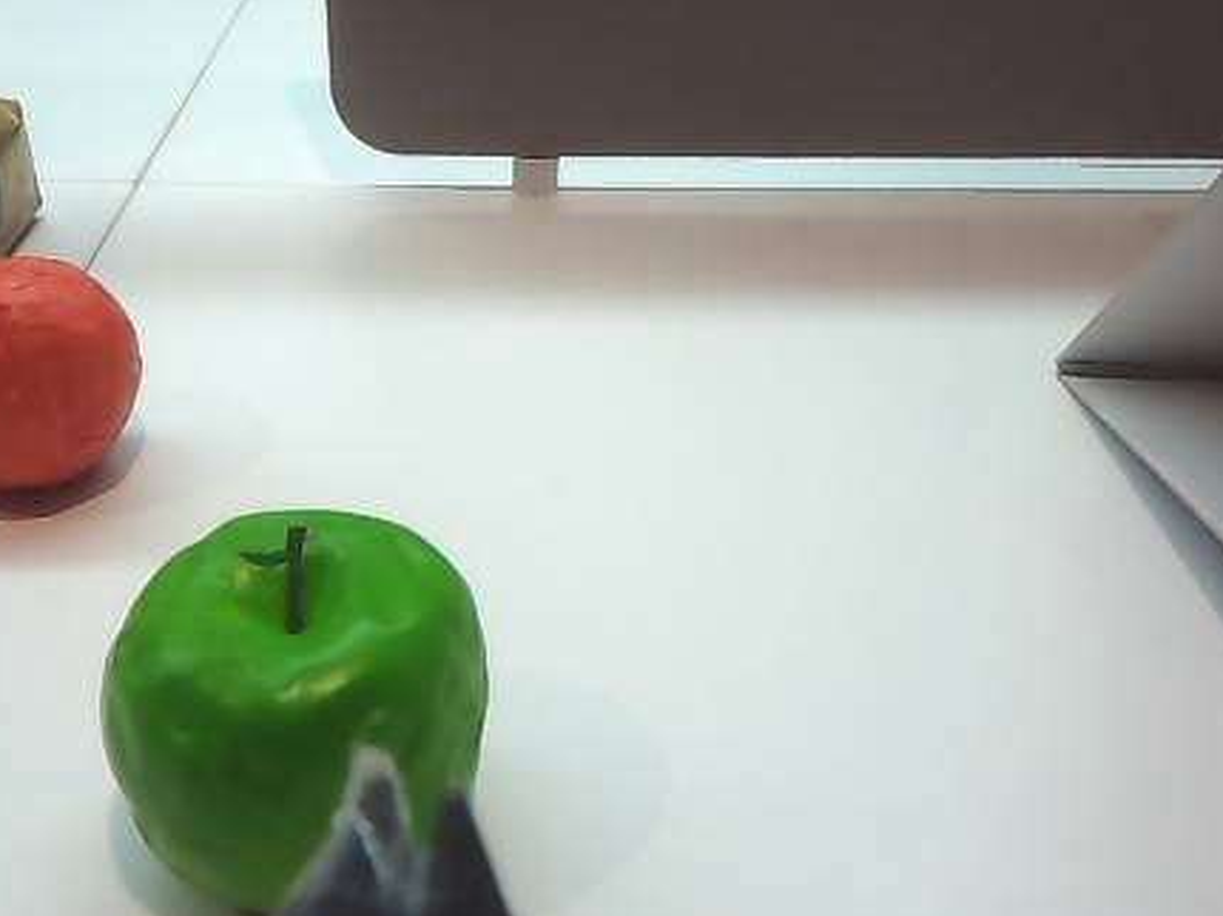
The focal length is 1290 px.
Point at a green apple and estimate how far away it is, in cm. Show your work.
Pixel: (291, 704)
Endpoints: (123, 793), (468, 583)
Size in pixels = sqrt((468 - 123)^2 + (793 - 583)^2) = 404 px
True size: about 7.9 cm
Depth = focal length * true size / size in pixels = 1290 * 7.9 / 404 = 25.2 cm
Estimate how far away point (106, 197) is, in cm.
63.6
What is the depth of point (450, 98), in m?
0.626
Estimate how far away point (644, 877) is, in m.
0.284
